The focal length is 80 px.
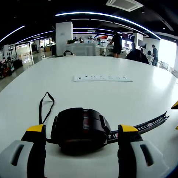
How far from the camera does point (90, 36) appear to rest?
16.725 ft

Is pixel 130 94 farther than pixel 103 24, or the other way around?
pixel 103 24

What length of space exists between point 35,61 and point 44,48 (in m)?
1.72

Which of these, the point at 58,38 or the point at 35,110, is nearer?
the point at 35,110

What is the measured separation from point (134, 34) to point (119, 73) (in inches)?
261.17

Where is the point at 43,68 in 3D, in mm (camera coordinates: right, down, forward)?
(-328, -152, 490)

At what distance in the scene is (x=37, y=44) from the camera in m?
4.38

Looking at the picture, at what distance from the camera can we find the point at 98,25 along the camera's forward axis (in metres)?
4.63

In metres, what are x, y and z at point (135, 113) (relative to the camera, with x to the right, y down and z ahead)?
(0.139, 0.070, 0.193)

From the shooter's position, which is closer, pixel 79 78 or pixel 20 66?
pixel 79 78

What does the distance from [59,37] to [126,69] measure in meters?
5.17

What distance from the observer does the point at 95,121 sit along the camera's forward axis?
0.289 ft

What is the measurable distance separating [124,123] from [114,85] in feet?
0.59

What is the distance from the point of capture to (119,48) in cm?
241.8

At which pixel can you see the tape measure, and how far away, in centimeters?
[80,128], 7.4 centimeters

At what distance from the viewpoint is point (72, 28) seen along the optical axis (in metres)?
4.05

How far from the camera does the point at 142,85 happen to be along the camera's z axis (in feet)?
1.10

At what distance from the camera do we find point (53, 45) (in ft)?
14.42
